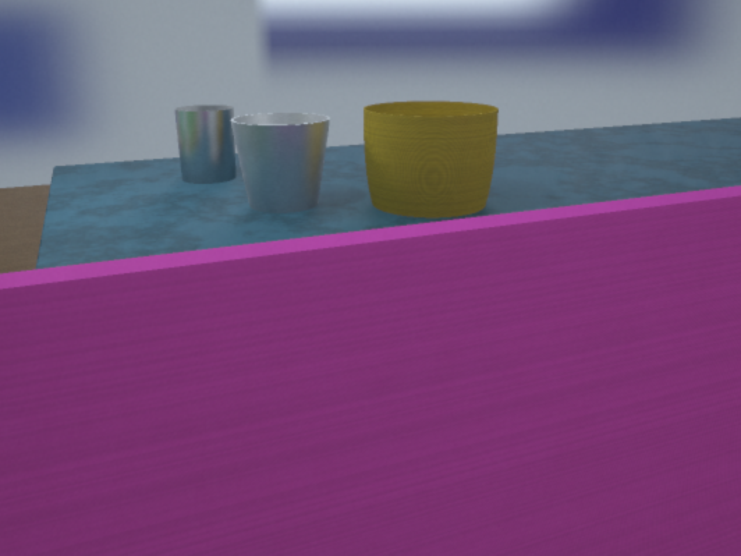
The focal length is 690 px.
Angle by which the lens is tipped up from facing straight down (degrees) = 70 deg
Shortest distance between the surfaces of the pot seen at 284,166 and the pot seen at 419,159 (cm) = 5cm
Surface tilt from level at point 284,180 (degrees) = 80 deg
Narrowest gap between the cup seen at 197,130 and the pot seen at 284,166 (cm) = 12cm
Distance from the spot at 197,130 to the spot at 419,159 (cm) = 40cm
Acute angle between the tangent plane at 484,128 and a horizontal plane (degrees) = 89 deg
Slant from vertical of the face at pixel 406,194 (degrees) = 9 deg
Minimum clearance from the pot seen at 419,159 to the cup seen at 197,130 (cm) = 26cm
